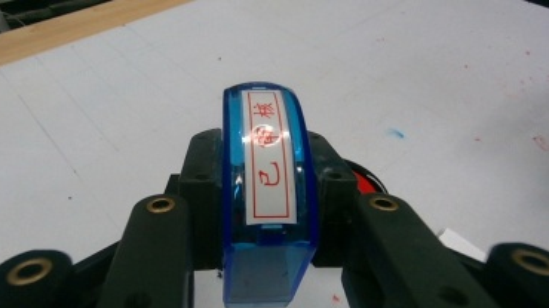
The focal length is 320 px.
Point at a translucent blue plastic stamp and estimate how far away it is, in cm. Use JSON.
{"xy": [270, 196], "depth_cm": 8.5}
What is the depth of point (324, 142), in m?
0.104
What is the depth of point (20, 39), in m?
0.333
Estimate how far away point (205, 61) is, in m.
0.288
